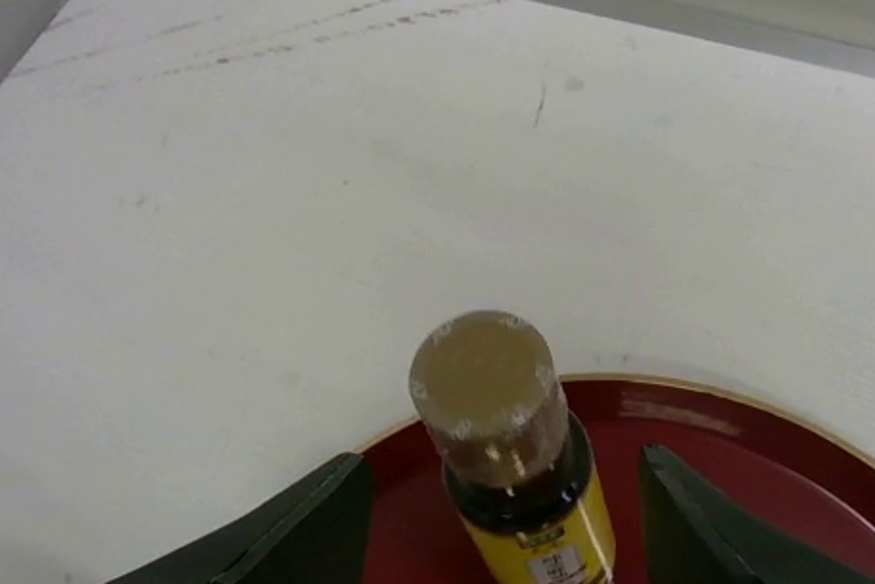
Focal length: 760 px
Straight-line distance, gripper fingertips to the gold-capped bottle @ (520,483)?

15 mm.

